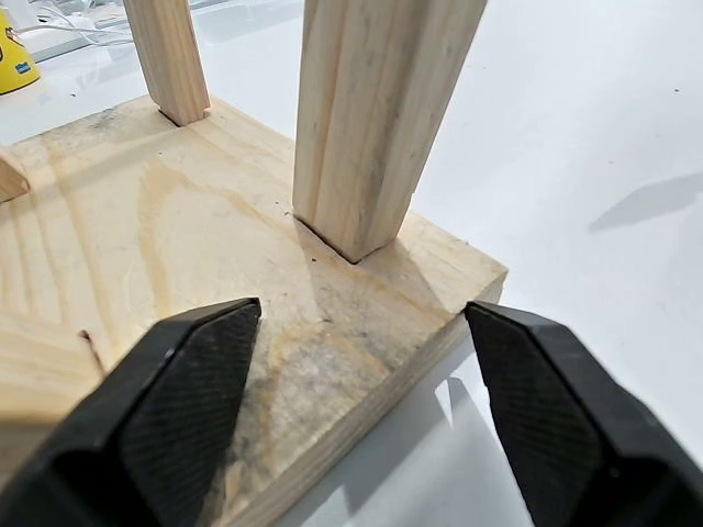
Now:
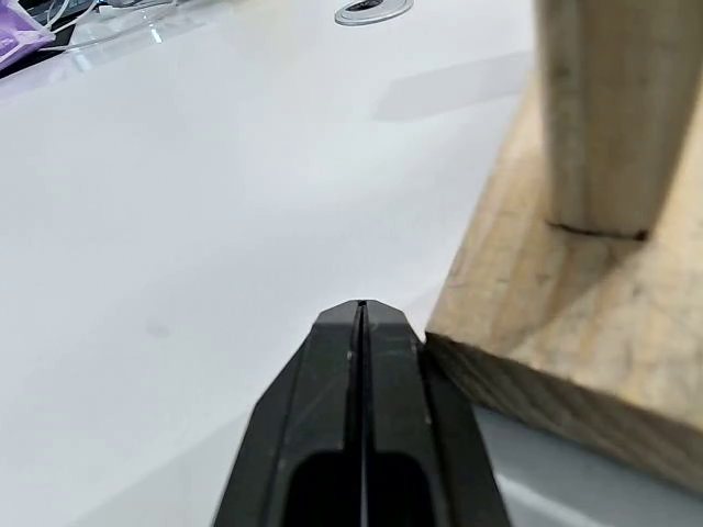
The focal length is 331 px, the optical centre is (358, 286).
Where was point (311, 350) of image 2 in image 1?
on the gripper
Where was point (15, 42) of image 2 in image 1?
out of view
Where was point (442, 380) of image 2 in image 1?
on the gripper
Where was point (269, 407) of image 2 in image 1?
on the gripper
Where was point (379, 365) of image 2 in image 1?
on the gripper
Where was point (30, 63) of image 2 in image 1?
out of view
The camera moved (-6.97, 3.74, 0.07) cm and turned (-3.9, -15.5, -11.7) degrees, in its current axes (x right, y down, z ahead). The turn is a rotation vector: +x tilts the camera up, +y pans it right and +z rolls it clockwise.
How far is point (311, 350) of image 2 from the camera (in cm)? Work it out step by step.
In image 1: it moves with the camera, so can't triangulate
Estimated depth ~ 7.2 cm
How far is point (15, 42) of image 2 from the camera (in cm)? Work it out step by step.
In image 1: out of view, so can't triangulate
Estimated depth ~ 40.0 cm
